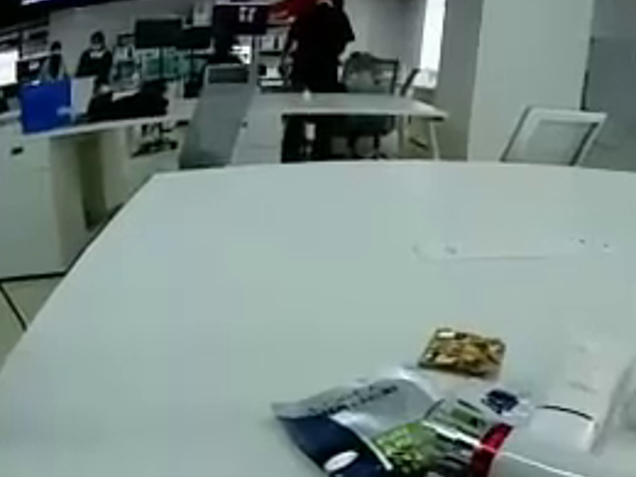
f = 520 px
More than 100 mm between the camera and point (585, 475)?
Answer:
Yes.
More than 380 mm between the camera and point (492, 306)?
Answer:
Yes.
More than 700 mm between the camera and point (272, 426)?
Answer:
No.
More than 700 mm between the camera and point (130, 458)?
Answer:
No.
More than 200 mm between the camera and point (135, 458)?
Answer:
Yes.
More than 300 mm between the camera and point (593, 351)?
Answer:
Yes.
